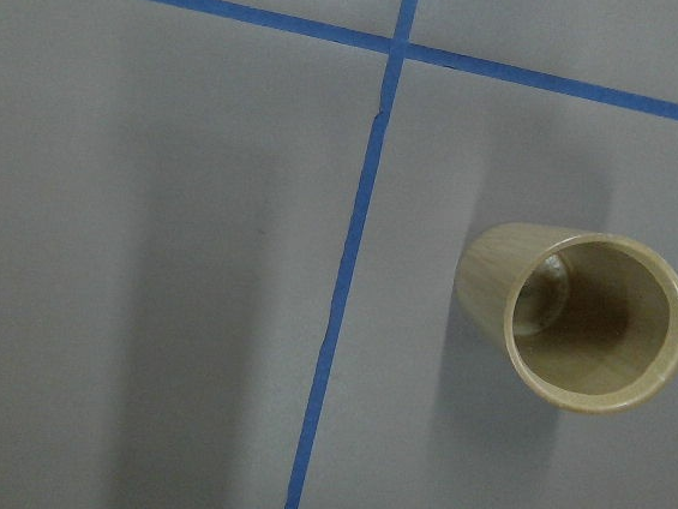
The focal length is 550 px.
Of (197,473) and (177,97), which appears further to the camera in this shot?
(197,473)

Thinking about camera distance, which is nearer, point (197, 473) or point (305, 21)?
point (305, 21)

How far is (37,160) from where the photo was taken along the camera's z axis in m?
0.373

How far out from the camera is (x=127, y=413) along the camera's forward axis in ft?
1.275

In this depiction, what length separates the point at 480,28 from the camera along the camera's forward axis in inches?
14.15

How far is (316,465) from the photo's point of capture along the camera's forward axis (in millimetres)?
389

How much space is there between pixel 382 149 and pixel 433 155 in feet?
0.113

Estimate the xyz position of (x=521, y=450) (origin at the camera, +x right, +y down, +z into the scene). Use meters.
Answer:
(0.126, 0.136, 0.385)

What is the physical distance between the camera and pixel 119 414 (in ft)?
1.276

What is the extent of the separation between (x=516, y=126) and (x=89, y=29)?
289mm

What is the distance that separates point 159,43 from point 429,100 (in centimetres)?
18.2

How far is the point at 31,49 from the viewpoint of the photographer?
0.367 meters

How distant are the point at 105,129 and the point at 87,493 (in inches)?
10.06

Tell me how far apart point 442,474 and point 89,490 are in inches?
9.80

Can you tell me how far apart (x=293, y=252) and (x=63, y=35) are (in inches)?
8.25

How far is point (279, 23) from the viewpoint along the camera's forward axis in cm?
36.1

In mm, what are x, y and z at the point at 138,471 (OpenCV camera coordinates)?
(-141, 152, 392)

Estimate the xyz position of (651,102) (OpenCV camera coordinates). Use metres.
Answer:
(0.204, -0.099, 0.361)

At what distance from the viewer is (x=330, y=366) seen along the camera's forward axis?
383mm

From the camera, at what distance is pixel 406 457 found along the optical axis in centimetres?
38.8

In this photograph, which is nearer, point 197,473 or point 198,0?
point 198,0
